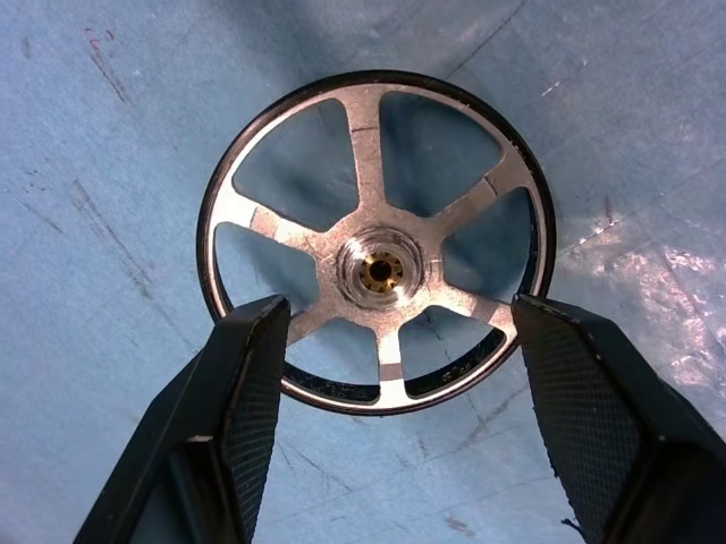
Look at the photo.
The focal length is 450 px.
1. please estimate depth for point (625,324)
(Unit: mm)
122 mm
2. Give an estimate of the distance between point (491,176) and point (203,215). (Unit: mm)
74 mm
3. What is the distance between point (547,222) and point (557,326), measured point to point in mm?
33 mm
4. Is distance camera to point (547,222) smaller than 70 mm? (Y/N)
N
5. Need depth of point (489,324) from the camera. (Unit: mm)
119 mm
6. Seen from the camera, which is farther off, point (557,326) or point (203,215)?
Point (203,215)
